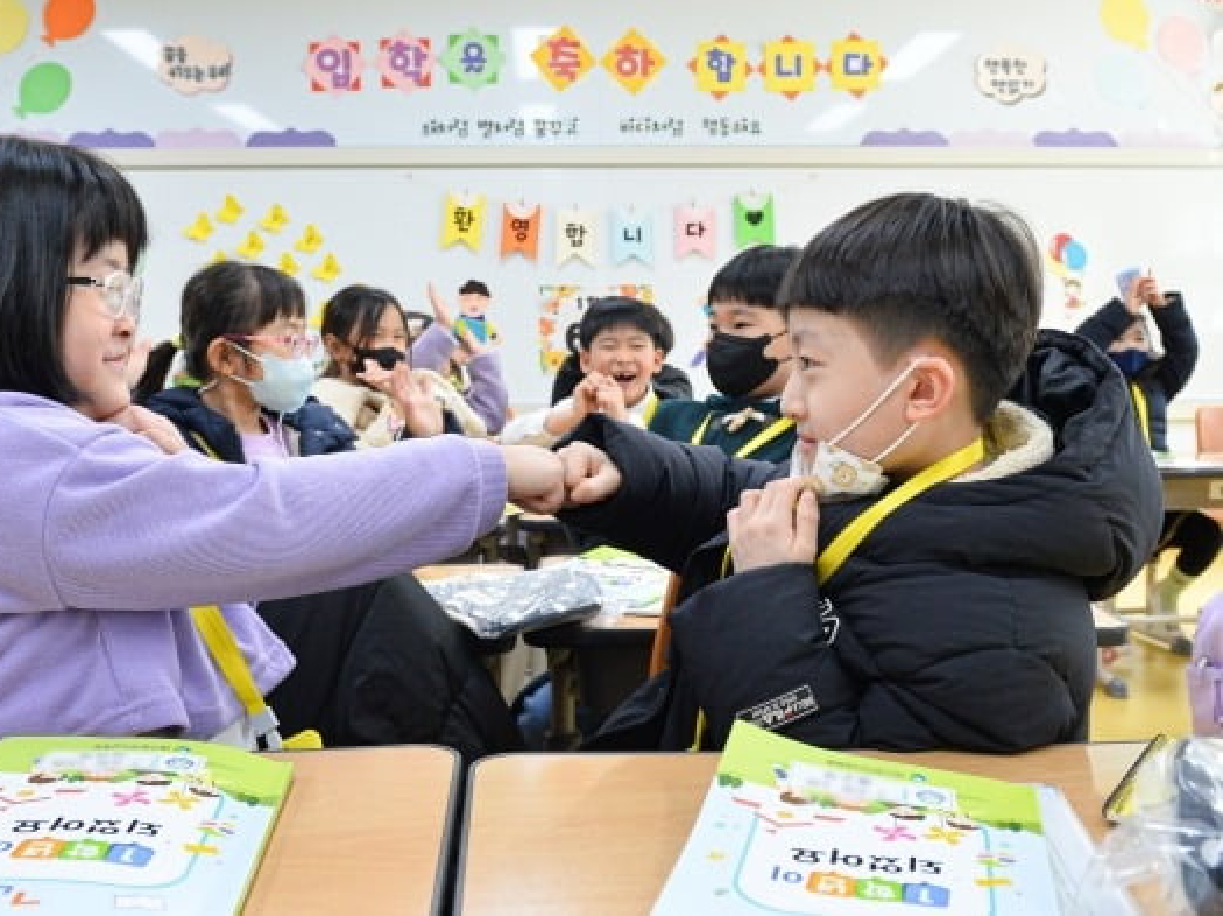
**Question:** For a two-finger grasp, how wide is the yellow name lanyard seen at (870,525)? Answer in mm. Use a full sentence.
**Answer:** A grasp on the yellow name lanyard seen at (870,525) requires a jaw opening of about 15mm.

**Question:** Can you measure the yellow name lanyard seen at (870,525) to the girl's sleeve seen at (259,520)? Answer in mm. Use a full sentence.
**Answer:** As the crow flies, the yellow name lanyard seen at (870,525) to the girl's sleeve seen at (259,520) is 451mm.

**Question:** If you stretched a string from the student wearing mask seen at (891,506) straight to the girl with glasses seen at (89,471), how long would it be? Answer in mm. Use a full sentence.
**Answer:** Measured in 3D, the distance from the student wearing mask seen at (891,506) to the girl with glasses seen at (89,471) is 580mm.

